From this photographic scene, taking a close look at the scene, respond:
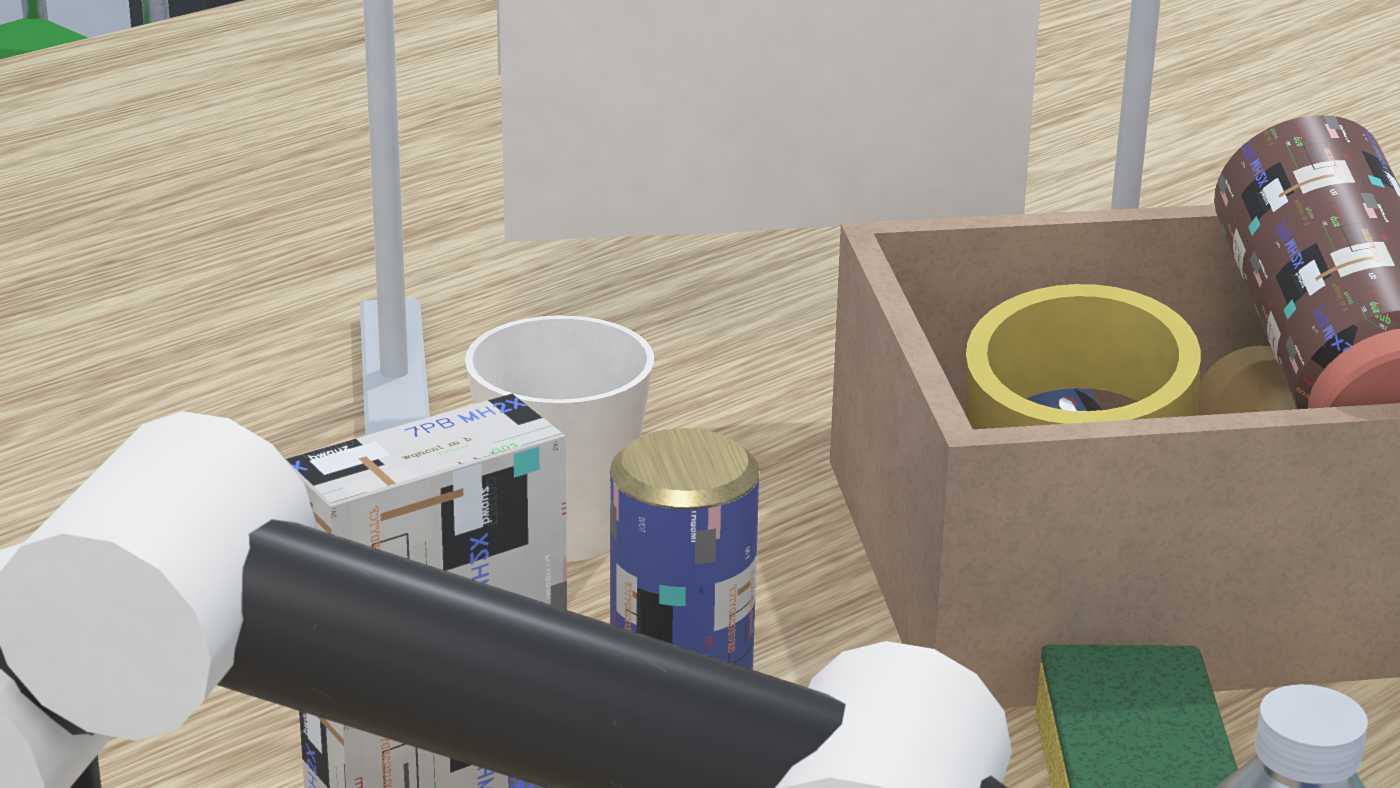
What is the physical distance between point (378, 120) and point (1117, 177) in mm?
350

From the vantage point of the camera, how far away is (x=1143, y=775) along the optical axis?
93.6 cm

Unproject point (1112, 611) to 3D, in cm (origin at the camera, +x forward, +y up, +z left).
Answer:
(101.6, -8.4, -16.0)

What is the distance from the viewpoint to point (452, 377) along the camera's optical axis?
1265 mm

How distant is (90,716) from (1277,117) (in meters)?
1.073

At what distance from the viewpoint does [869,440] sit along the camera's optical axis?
1.109 m

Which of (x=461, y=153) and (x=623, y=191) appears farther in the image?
(x=461, y=153)

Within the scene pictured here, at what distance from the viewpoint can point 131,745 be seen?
0.998 m

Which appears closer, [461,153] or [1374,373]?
[1374,373]

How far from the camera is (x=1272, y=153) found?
3.548ft

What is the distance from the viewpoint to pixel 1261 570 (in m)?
1.017

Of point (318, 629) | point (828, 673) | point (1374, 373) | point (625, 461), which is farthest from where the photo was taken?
point (1374, 373)

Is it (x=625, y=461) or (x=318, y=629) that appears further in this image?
(x=625, y=461)

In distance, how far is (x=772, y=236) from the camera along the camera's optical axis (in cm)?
141.4

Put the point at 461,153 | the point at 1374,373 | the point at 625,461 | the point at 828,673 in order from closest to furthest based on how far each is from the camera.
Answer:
the point at 828,673 → the point at 625,461 → the point at 1374,373 → the point at 461,153

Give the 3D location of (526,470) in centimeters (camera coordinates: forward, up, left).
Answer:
(89.2, -2.6, 5.9)

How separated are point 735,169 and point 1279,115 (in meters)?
0.508

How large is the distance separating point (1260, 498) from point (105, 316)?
608 mm

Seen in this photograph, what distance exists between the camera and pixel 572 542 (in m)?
1.113

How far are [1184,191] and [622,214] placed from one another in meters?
0.413

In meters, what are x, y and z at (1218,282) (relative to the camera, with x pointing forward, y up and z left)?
(1.172, 0.050, -0.232)

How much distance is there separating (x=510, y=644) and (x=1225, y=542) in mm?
422

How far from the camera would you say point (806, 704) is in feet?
2.256
